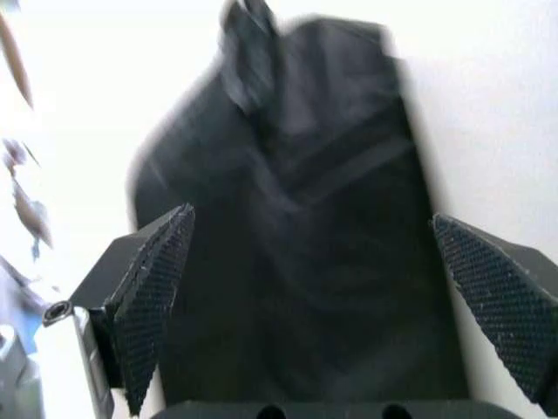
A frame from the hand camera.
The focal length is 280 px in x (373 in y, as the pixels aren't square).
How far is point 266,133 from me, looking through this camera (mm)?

About 328 millimeters.

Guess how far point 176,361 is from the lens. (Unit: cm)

I'd say 33.4 centimeters.

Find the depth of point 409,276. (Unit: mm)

It's roughly 260 millimeters from the lens.

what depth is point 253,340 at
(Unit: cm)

I'd say 32.3 centimeters.

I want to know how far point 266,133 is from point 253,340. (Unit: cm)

About 17.8 centimeters.

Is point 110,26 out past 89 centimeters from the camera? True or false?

false

